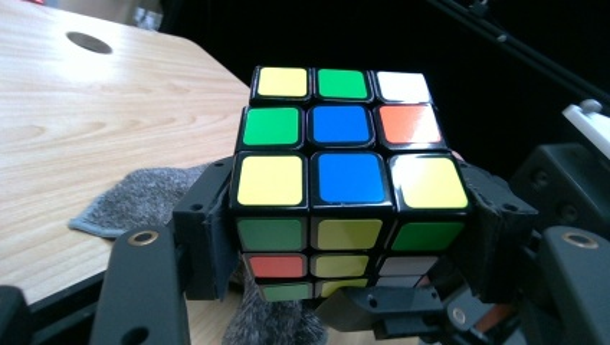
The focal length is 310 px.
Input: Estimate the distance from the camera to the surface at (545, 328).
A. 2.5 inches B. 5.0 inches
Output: A.
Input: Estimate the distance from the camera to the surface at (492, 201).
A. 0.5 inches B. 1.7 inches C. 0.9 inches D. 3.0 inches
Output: D.
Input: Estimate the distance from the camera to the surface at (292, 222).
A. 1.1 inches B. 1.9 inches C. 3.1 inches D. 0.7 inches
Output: C.
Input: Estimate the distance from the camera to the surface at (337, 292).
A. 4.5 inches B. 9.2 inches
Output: A.
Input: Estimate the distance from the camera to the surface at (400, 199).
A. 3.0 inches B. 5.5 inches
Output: A.
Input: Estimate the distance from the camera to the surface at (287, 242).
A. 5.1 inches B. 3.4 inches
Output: B.
